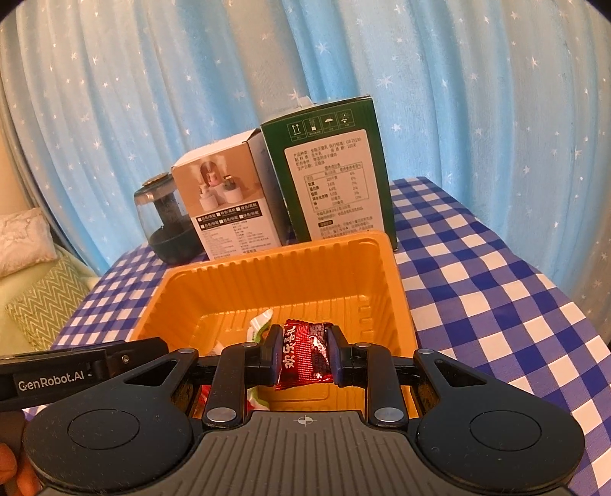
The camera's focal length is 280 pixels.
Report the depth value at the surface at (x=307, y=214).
The camera sees the surface at (x=307, y=214) at a depth of 13.3 inches.

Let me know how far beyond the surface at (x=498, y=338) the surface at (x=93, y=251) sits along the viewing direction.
Relative to the surface at (x=498, y=338), the surface at (x=93, y=251) is further back by 34.6 inches.

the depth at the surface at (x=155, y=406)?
The depth of the surface at (x=155, y=406) is 2.2 inches.

